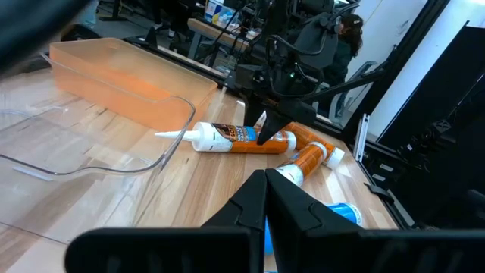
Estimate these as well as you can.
Which answer, right or left, is the true side of the gripper where the orange-and-white sealant tube near (213, 136) sits in the camera view?
left
Which direction, left or right from the camera's perspective, does the orange-and-white sealant tube near (213, 136) travel if someone pushes it directly toward the orange sealant tube near (305, 160)?
right
